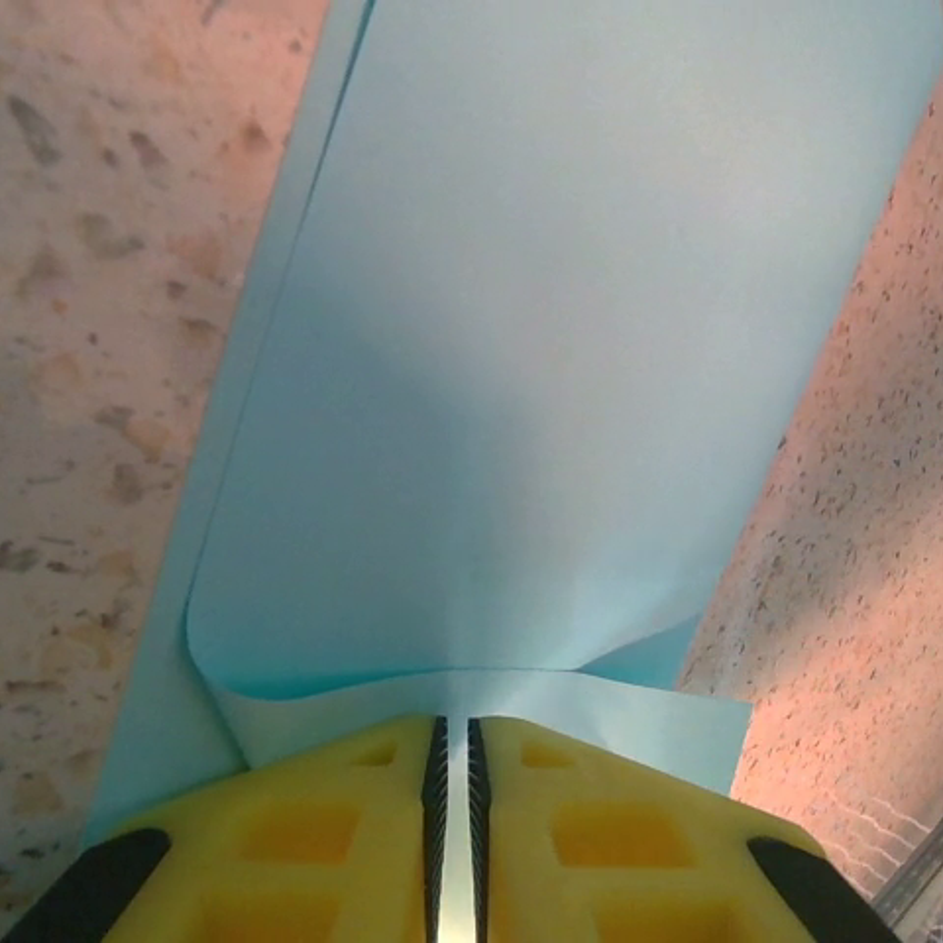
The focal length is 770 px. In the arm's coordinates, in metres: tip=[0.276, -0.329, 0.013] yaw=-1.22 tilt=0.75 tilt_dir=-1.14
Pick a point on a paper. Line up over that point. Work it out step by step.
Paper: at (586, 334)
Spot straight below the gripper: (441, 737)
Gap right in the picture ≈ 0.024 m
Gap up in the picture ≈ 0.047 m
Picture right, in the arm's axes = (cos(yaw), sin(yaw)) = (cos(-1.22), sin(-1.22)) = (0.344, -0.939)
Picture up, in the arm's axes = (-sin(yaw), cos(yaw)) = (0.939, 0.344)
Move = gap right × picture right + gap up × picture up = 0.024 × (0.344, -0.939) + 0.047 × (0.939, 0.344) = (0.052, -0.006) m
New position = tip + move = (0.276, -0.329) + (0.052, -0.006) = (0.328, -0.335) m
Length of the move = √(0.052² + (-0.006)²) = 0.052 m
Already lined up (within 0.02 m)? 0.052 ≥ 0.02, so no
